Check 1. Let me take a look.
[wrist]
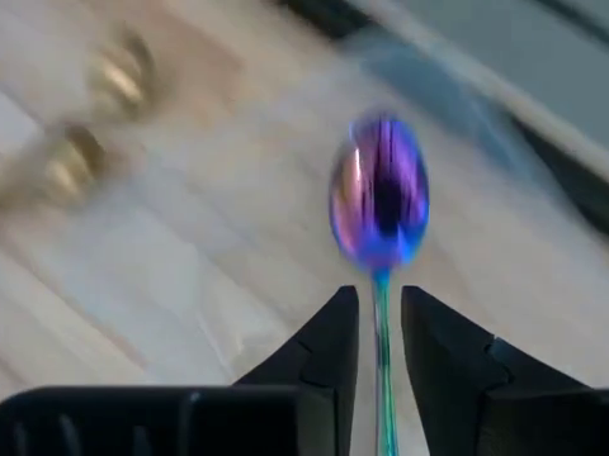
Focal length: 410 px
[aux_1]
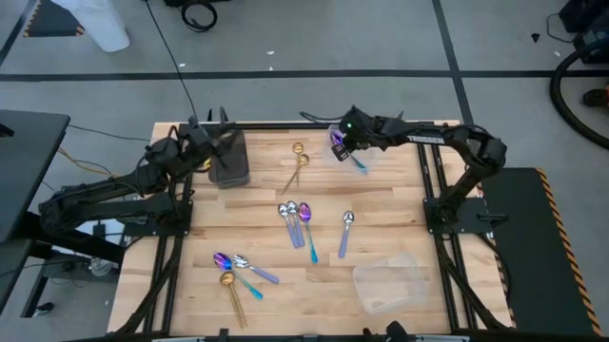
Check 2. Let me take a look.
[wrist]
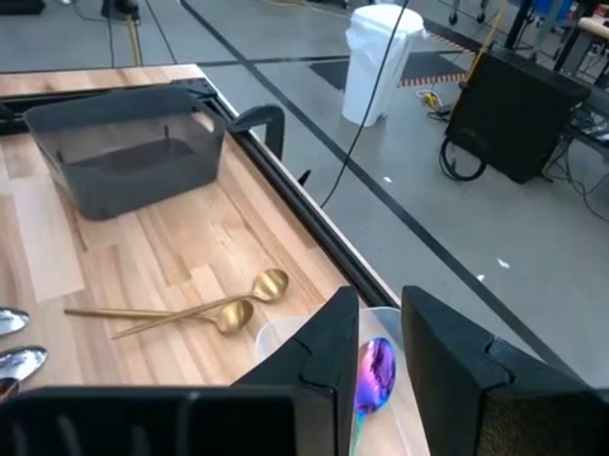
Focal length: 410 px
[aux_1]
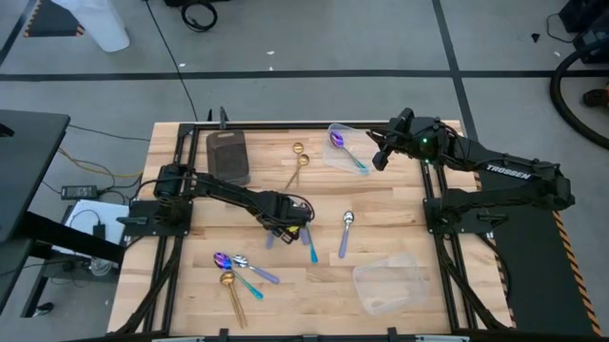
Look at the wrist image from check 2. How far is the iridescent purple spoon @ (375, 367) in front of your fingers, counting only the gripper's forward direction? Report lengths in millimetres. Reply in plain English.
For the fingertips to be even with the iridescent purple spoon @ (375, 367), the arm must advance 202 millimetres.
